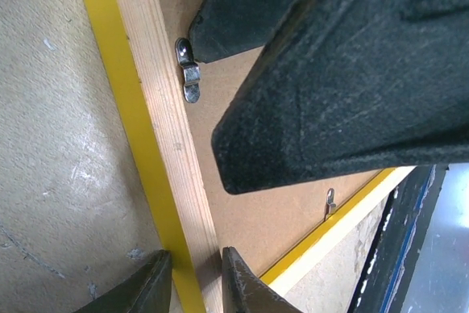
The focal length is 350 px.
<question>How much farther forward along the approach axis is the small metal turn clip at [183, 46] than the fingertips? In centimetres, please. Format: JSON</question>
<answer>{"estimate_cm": 4.8}</answer>
